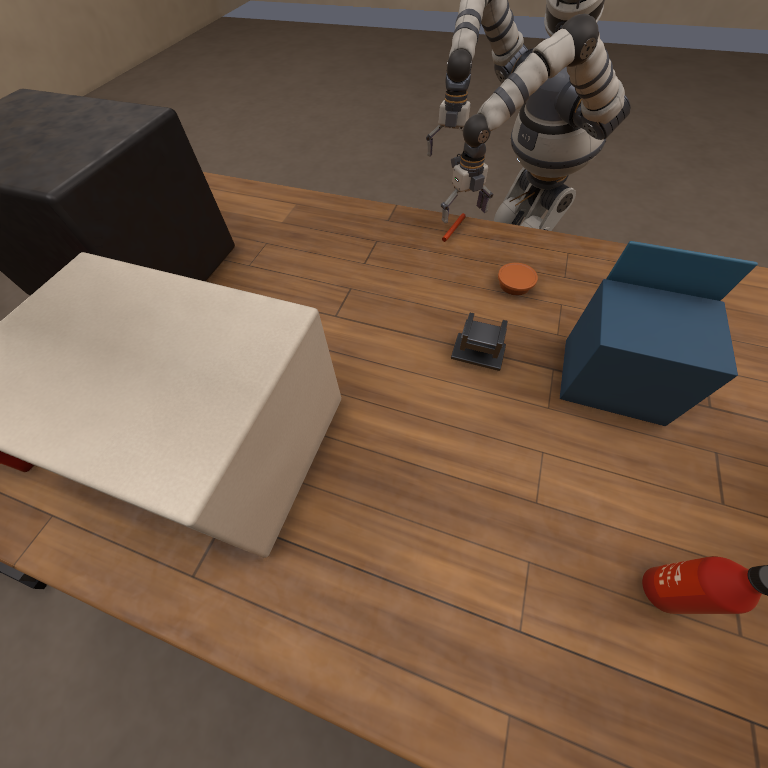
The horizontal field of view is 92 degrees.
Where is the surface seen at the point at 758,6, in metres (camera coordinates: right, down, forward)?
(4.200, -4.234, 4.106)

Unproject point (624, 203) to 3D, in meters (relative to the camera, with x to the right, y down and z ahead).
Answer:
(1.683, -1.263, 2.562)

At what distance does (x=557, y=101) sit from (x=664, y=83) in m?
3.88

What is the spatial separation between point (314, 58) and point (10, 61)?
9.359 feet

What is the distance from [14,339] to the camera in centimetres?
58.3

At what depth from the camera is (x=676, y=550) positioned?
0.66m

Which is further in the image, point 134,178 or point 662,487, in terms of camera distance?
point 134,178

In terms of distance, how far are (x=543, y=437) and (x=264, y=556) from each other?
0.60 meters

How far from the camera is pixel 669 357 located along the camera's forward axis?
2.105 feet

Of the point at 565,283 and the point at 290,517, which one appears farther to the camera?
the point at 565,283

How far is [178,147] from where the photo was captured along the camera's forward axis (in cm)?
87.0

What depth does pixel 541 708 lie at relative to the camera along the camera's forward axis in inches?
21.74

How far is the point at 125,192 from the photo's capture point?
2.557ft

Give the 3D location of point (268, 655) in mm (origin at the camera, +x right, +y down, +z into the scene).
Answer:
(-189, 444, 598)

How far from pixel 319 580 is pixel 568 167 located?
57.14 inches

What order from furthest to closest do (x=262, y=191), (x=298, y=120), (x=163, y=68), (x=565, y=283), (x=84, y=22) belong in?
(x=163, y=68) > (x=84, y=22) > (x=298, y=120) > (x=262, y=191) > (x=565, y=283)

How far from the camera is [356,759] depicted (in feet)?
3.67

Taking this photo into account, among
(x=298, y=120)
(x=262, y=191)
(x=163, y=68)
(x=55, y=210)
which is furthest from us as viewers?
(x=163, y=68)

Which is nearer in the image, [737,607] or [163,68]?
[737,607]

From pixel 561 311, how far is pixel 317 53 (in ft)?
16.86

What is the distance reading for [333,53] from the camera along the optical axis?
14.080ft

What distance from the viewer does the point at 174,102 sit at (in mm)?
3715

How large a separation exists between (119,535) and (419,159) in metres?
3.19
